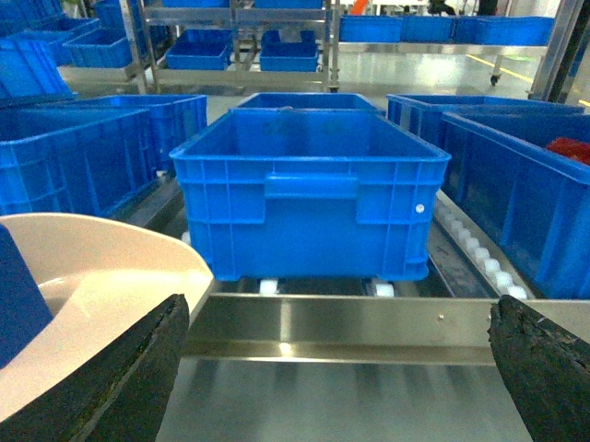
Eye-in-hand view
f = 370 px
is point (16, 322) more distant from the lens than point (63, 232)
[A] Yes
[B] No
[B] No

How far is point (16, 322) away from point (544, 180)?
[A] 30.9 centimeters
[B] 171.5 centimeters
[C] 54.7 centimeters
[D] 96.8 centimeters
[C] 54.7 centimeters

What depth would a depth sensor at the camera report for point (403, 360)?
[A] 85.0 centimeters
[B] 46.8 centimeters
[B] 46.8 centimeters

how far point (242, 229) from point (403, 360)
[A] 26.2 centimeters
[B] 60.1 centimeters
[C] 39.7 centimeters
[A] 26.2 centimeters

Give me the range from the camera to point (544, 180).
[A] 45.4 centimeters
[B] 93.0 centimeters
[A] 45.4 centimeters

